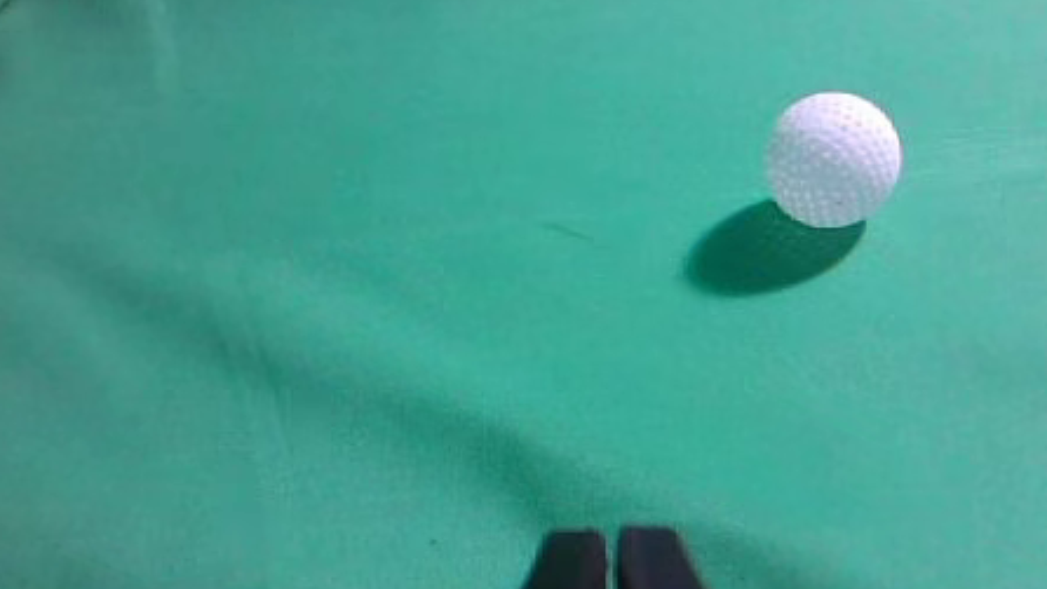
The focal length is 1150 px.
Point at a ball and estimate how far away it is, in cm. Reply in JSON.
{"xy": [836, 151], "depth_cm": 31.8}
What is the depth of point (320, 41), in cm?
44.2
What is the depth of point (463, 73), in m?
0.419
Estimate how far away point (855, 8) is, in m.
0.427
